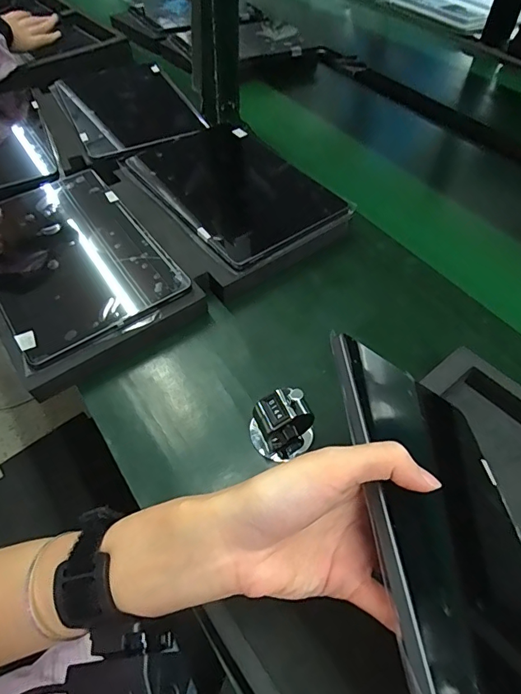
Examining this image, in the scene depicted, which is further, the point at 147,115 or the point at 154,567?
the point at 147,115

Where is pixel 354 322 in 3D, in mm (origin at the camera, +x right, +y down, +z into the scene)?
(100, -26, 466)

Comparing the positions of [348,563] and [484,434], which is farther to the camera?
[484,434]

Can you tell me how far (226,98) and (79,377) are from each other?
0.493 m

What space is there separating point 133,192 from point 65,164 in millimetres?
136

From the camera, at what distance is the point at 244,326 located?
463mm

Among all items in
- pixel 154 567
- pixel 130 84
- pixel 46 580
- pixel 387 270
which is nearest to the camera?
pixel 154 567

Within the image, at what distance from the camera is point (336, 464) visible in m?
0.201

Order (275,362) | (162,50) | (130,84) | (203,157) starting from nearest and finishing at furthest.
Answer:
(275,362), (203,157), (130,84), (162,50)

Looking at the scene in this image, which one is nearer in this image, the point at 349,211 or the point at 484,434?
the point at 484,434

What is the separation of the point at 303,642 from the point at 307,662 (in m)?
0.011

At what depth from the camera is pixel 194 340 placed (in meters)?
0.452

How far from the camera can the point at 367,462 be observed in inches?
7.99

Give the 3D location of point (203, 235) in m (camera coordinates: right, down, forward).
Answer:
(-0.064, -0.124, 0.491)

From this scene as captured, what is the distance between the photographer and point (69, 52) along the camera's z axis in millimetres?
818

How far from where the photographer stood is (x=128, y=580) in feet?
0.714

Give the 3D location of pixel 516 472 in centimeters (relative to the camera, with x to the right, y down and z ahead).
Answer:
(20.4, 10.0, 34.9)

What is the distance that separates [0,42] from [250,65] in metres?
0.432

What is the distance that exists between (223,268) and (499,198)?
3.390 feet

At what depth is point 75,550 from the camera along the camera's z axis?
236 millimetres

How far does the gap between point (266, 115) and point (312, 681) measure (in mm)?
780

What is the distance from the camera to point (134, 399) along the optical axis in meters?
0.404

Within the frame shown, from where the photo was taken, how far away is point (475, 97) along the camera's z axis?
108.2cm
